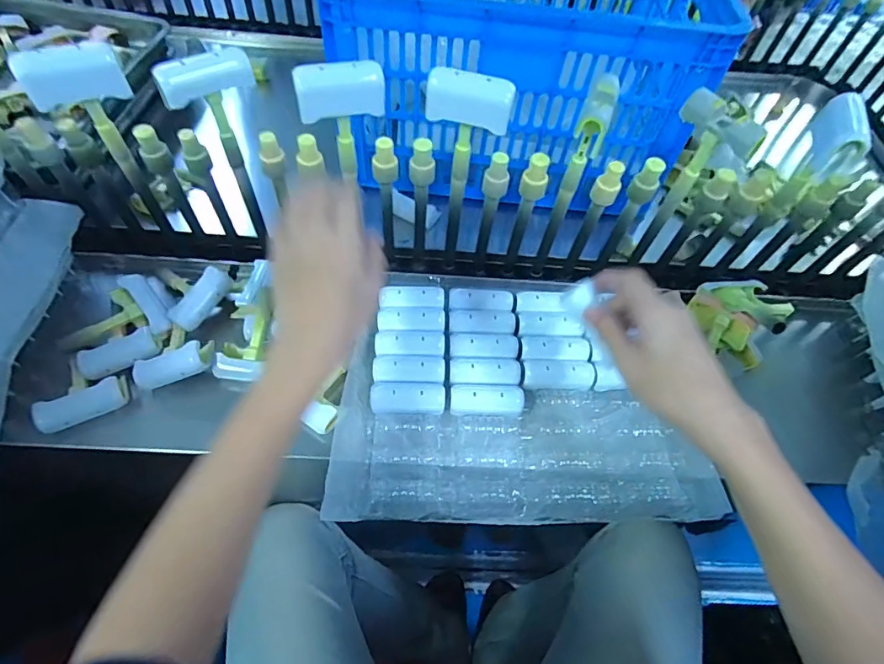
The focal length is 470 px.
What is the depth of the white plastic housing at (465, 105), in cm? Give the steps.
Endpoints: (425, 89), (512, 108)
True span ≈ 8.0 cm
Span in the image = √((512 − 425)² + (108 − 89)²) = 89 px
Depth = focal length × true span / span in the image = 470 × 8.0 / 89 = 42.2 cm
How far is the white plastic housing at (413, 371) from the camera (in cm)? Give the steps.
Endpoints: (372, 368), (445, 370)
True span ≈ 7.8 cm
Span in the image = √((445 − 372)² + (370 − 368)²) = 73 px
Depth = focal length × true span / span in the image = 470 × 7.8 / 73 = 50.2 cm
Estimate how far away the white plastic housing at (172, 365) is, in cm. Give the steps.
Endpoints: (133, 381), (213, 349)
True span ≈ 8.9 cm
Span in the image = √((213 − 133)² + (381 − 349)²) = 86 px
Depth = focal length × true span / span in the image = 470 × 8.9 / 86 = 48.6 cm
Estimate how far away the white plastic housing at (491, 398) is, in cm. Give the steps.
Endpoints: (450, 399), (524, 401)
True span ≈ 7.8 cm
Span in the image = √((524 − 450)² + (401 − 399)²) = 74 px
Depth = focal length × true span / span in the image = 470 × 7.8 / 74 = 49.5 cm
